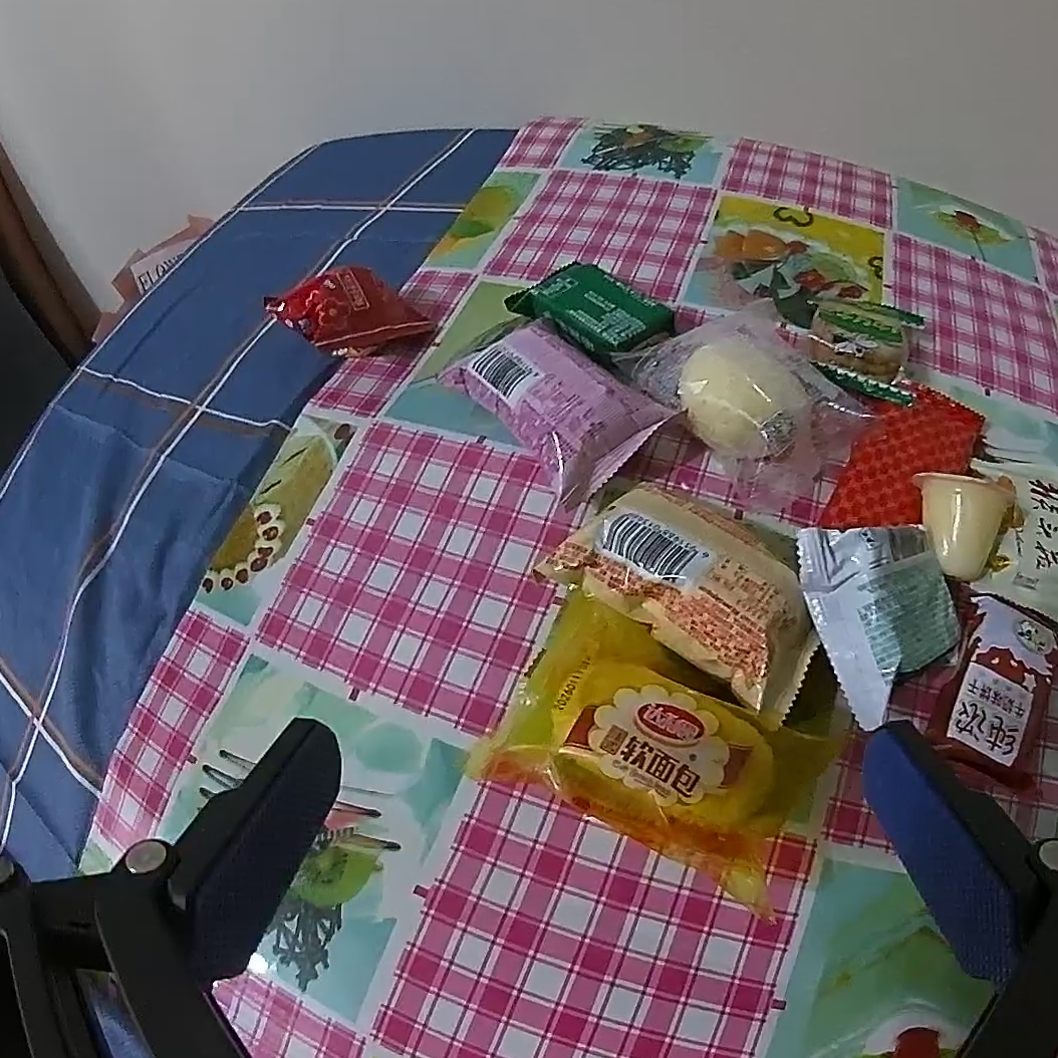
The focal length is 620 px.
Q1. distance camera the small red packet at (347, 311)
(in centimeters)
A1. 29.5 centimeters

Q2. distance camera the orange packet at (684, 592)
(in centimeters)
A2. 20.2 centimeters

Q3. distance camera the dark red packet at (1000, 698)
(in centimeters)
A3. 19.0 centimeters

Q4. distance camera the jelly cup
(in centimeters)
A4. 21.5 centimeters

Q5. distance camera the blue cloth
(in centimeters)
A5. 30.4 centimeters

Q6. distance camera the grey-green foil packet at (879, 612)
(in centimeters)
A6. 18.5 centimeters

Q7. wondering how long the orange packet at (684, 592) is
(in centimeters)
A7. 8.9 centimeters

